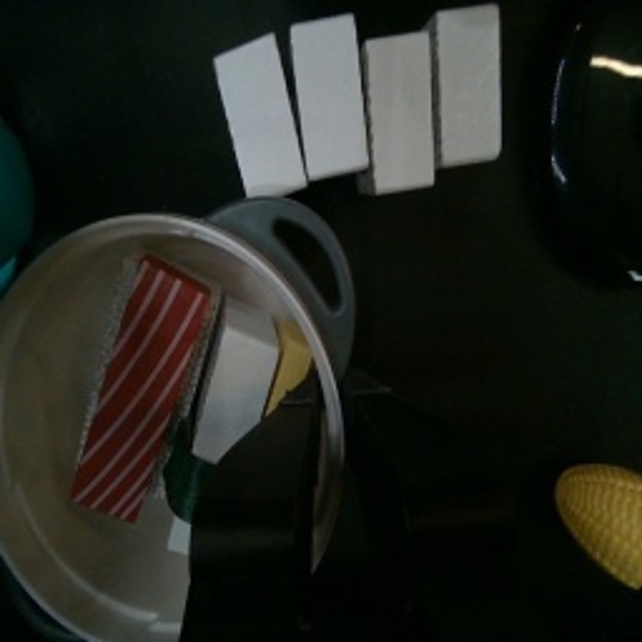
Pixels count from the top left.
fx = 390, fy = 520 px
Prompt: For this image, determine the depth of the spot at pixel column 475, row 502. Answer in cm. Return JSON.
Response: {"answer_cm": 7.1}

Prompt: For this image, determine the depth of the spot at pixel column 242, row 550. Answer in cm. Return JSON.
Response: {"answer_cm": 6.9}

